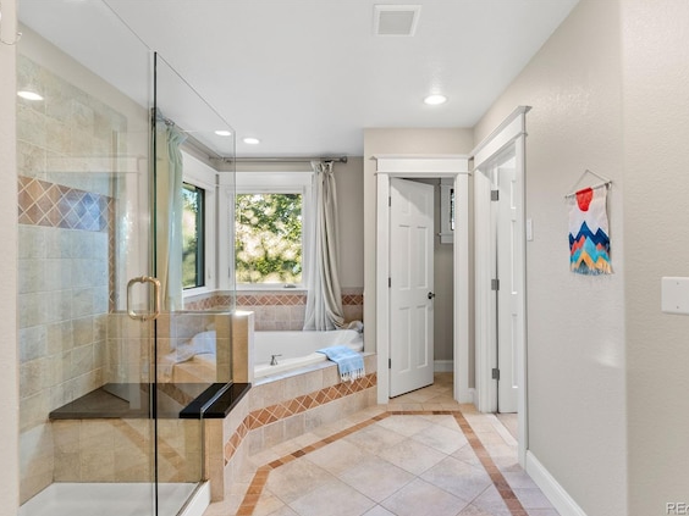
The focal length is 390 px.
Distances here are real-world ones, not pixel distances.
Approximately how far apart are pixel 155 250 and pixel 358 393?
1.96m

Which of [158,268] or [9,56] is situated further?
[158,268]

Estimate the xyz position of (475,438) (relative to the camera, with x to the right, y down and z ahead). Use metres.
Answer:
(0.90, 1.23, 2.61)

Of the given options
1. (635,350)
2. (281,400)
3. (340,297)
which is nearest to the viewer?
(635,350)

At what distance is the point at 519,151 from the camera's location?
224 centimetres

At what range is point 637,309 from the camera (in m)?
1.37

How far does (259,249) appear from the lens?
4.37m

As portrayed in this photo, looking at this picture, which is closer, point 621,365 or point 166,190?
point 621,365

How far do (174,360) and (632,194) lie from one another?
2138 millimetres

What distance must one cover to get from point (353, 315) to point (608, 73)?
3.22 m

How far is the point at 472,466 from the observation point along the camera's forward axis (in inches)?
89.2

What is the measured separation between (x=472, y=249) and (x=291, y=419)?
6.35 feet

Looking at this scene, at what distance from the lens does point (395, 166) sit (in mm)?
3226

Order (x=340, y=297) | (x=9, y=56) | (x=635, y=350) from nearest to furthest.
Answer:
(x=9, y=56)
(x=635, y=350)
(x=340, y=297)

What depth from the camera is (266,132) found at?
3.43 m

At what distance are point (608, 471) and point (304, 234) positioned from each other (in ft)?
11.2

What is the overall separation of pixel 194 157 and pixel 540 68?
6.66 feet

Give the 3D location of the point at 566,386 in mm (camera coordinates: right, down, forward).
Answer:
(1052, 608, 1804)

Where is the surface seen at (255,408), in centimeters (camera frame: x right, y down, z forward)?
(-57, 97, 250)

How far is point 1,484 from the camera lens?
2.73 feet

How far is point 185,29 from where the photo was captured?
1.86 meters

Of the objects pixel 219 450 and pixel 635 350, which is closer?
pixel 635 350

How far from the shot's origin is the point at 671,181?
50.3 inches
